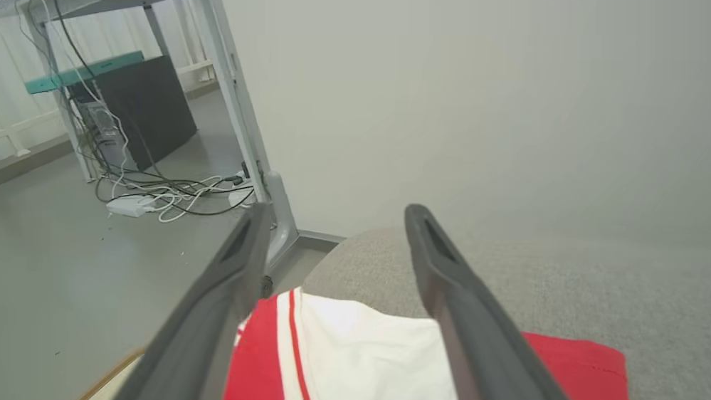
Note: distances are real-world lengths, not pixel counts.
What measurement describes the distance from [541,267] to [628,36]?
34.6cm

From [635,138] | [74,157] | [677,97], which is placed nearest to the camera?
[677,97]

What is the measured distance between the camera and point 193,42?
9.838ft

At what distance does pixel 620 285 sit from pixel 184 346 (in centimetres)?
29.6

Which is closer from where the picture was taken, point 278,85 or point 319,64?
point 319,64

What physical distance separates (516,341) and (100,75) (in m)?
1.855

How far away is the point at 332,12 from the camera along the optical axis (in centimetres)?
56.4

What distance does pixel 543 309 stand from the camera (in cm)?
24.6

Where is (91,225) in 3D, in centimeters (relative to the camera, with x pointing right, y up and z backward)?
(-101.0, -9.8, -129.3)

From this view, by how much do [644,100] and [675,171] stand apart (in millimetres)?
114

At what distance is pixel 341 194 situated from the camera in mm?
771

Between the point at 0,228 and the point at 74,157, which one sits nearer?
the point at 0,228

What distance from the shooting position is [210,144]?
1802 mm

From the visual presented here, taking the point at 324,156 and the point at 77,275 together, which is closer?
the point at 324,156

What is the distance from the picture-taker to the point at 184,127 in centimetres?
186.9

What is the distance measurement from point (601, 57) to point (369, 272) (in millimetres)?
415

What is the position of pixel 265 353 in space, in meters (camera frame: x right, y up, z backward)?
(-0.056, -0.096, -0.218)

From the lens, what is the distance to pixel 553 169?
54.5 cm

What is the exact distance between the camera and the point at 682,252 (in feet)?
0.931

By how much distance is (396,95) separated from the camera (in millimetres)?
591

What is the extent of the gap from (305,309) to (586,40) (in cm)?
47.9

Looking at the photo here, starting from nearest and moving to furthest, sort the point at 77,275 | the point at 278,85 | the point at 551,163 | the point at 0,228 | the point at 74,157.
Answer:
the point at 551,163 < the point at 278,85 < the point at 77,275 < the point at 0,228 < the point at 74,157

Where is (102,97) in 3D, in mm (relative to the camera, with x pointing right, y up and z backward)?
(-1095, 442, -1450)
